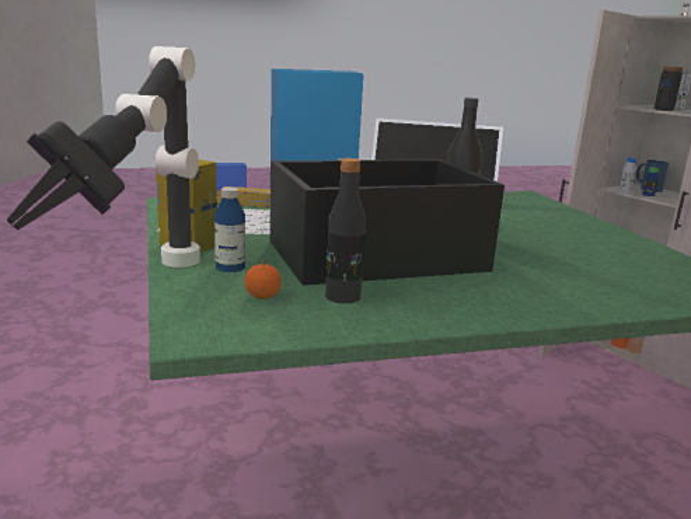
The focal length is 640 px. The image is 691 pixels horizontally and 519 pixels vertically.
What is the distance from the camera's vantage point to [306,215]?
1.074 m

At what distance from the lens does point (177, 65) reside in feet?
3.423

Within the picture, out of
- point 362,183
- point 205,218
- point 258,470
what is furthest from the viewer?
point 258,470

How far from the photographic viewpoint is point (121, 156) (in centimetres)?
88.8

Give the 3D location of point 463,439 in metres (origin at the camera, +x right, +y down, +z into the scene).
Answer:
(0.360, 0.551, 1.949)

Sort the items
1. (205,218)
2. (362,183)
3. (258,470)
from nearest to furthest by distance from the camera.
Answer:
(205,218), (362,183), (258,470)

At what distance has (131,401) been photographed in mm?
2040

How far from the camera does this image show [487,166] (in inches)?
68.01

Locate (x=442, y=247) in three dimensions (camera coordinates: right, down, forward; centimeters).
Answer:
(17.8, -2.2, 118.3)

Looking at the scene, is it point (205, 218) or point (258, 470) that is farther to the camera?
point (258, 470)

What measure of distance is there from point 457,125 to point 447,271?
2.210ft

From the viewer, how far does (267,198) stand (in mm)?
1605

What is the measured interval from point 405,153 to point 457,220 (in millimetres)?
625

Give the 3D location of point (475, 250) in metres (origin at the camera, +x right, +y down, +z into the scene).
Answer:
(0.245, -0.017, 1.209)

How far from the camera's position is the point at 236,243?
1.143 m

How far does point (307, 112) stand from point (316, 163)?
1419 millimetres

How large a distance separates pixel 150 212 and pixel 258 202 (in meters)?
0.265

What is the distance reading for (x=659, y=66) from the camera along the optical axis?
8.218ft

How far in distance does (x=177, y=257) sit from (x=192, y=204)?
11.6cm

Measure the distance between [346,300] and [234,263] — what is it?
238 mm

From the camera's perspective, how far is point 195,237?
122.8 centimetres
